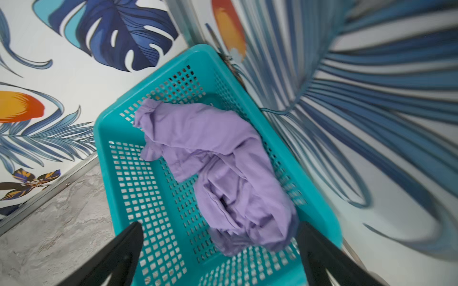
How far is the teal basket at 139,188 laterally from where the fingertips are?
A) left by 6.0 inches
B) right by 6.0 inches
A) left by 6.0 inches
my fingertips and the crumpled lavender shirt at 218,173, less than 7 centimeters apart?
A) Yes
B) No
B) No
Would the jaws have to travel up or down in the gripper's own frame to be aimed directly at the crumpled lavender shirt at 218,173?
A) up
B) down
B) down
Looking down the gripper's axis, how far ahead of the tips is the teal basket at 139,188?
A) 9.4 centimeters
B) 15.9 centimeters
B) 15.9 centimeters
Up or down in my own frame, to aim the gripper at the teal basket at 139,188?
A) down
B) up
A) down
